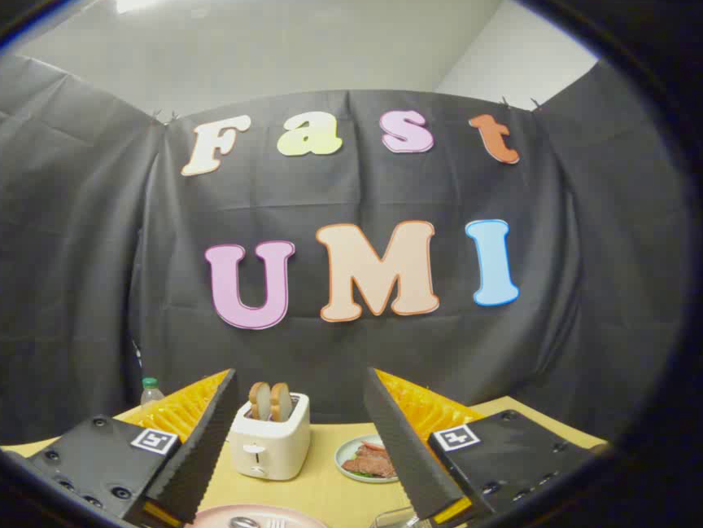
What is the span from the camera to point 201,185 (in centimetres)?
85.0

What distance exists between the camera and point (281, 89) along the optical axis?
1.050m

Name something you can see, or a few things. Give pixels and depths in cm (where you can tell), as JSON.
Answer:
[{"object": "small bottle", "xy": [151, 389], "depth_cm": 34.1}, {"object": "pink plate", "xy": [303, 525]}, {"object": "white toaster", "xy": [268, 446], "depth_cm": 31.0}, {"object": "yellow worktop", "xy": [328, 486]}]

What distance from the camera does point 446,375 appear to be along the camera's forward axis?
2.304 feet

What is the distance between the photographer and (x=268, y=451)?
307mm

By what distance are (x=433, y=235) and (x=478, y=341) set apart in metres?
0.395

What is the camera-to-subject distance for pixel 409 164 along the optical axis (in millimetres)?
851

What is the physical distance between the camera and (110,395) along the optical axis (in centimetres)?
51.0

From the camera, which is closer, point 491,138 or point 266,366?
point 266,366

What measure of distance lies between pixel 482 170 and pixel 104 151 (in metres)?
1.472

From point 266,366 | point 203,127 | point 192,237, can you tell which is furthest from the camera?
point 203,127

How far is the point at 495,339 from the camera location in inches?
28.15

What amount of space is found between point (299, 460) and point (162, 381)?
64.2 centimetres

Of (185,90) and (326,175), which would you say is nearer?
(326,175)

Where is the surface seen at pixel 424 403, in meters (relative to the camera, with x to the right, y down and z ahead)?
(0.036, 0.071, 0.101)

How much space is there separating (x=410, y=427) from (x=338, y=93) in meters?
1.263

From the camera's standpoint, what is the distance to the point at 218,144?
89.3 cm

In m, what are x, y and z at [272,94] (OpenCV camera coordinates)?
(-0.350, -0.980, 1.035)
